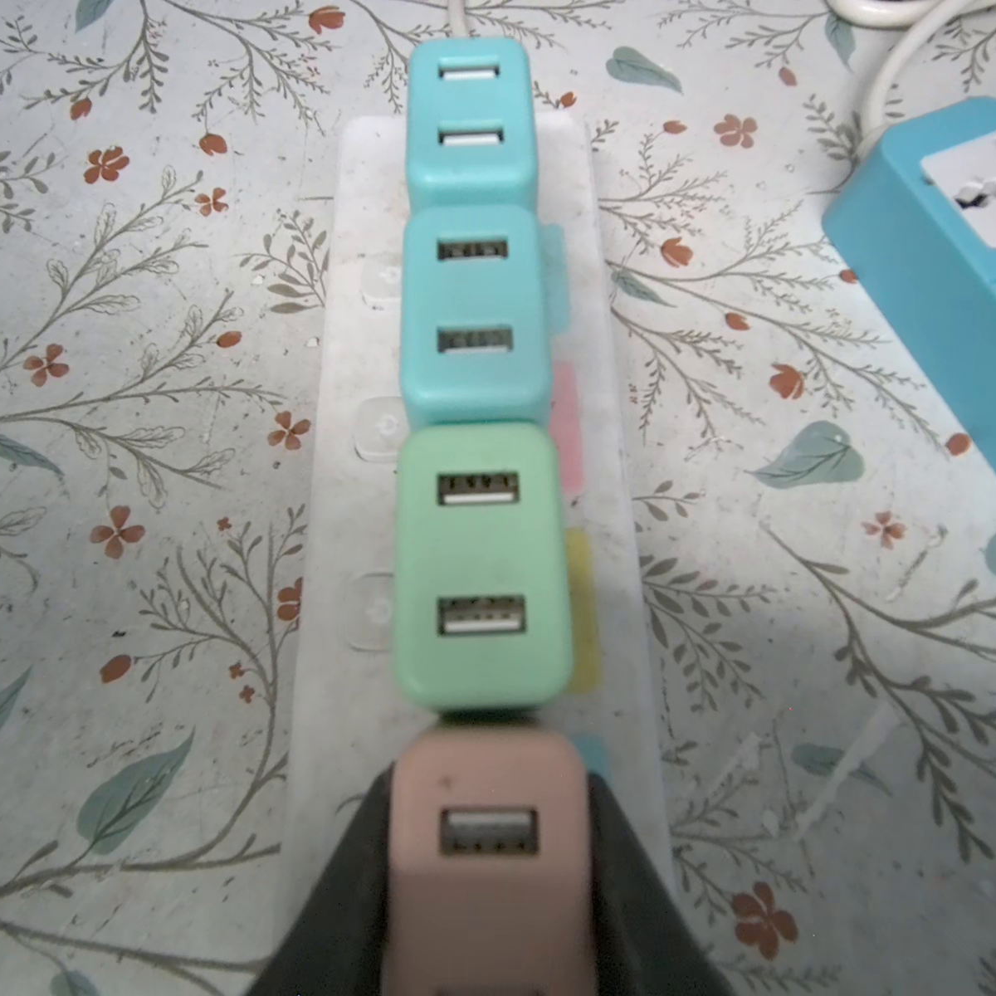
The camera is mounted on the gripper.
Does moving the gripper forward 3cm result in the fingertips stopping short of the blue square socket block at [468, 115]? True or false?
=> true
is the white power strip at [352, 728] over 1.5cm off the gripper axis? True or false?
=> true
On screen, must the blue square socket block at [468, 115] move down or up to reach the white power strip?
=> down
